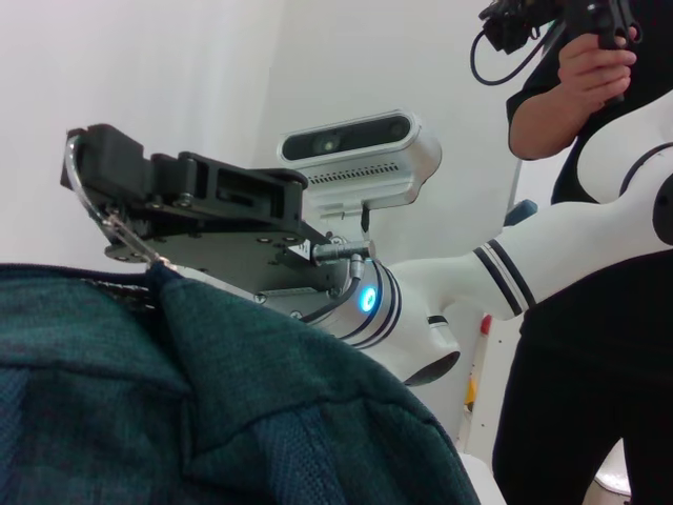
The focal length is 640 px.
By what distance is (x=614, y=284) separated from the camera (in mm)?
972

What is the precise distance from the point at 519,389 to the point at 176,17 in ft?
2.721

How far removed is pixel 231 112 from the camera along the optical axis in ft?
4.207

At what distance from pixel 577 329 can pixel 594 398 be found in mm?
118

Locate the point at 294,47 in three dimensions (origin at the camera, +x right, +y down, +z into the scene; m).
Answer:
(-0.080, -0.477, 1.479)

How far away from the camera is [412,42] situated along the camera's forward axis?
1.471m

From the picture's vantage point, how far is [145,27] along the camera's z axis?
0.849 meters

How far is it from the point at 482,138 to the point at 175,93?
769mm

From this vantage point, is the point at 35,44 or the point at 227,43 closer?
the point at 35,44

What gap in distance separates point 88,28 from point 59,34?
0.057 m

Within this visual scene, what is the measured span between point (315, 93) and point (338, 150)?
116.7cm

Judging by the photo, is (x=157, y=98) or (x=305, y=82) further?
(x=305, y=82)

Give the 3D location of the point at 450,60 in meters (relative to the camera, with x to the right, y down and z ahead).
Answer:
(0.276, -0.445, 1.473)

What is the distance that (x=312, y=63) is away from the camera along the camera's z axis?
1481mm

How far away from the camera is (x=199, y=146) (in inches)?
45.15

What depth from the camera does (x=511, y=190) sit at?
149.8 centimetres

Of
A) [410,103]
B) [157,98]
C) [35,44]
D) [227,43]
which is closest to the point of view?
[35,44]

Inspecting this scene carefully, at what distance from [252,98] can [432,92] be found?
0.414 metres

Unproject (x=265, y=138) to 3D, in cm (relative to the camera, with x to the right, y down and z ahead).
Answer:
(-15.0, -27.3, 149.8)

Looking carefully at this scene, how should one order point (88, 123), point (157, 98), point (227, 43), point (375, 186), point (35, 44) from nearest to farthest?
point (375, 186) → point (35, 44) → point (88, 123) → point (157, 98) → point (227, 43)

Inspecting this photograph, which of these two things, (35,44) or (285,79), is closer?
(35,44)

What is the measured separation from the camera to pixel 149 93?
2.978 ft

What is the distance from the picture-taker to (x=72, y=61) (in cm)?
70.4
